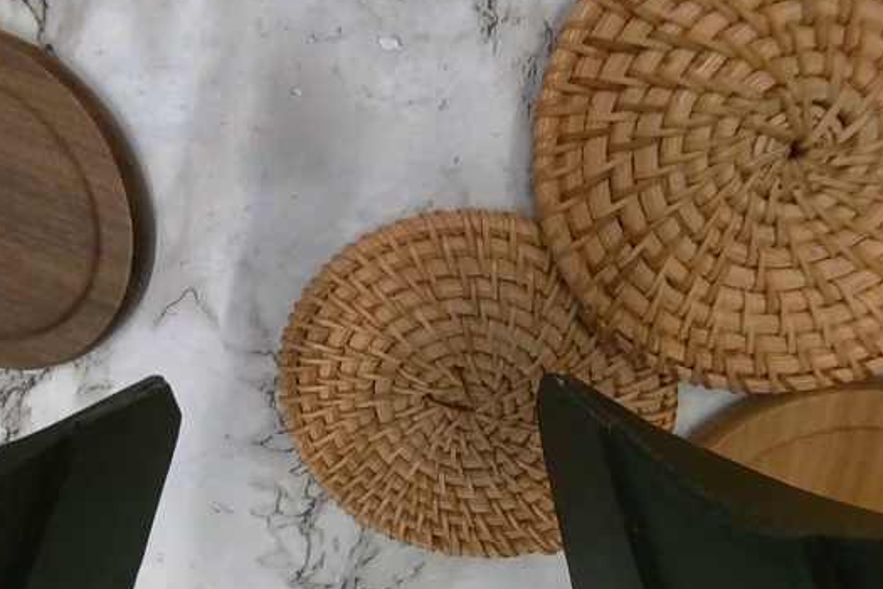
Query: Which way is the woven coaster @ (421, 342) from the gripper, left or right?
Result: Right
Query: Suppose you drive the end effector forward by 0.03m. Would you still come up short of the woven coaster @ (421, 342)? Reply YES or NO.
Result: NO
